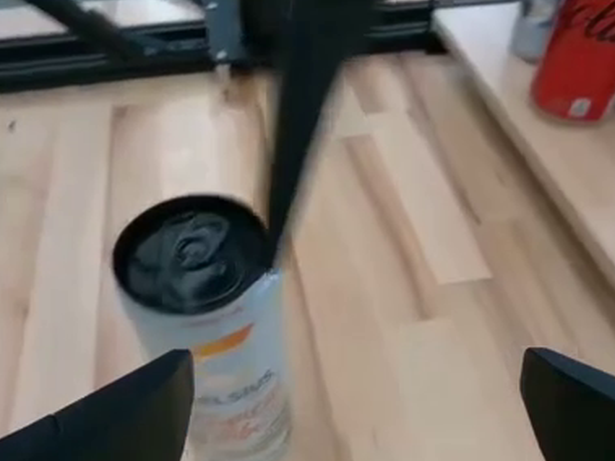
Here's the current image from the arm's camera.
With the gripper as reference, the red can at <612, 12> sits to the right.
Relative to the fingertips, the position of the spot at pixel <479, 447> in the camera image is lower.
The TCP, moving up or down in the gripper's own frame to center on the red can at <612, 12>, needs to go 10 cm up.
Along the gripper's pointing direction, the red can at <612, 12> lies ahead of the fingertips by 28 cm.
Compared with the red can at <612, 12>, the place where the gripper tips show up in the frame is lower.
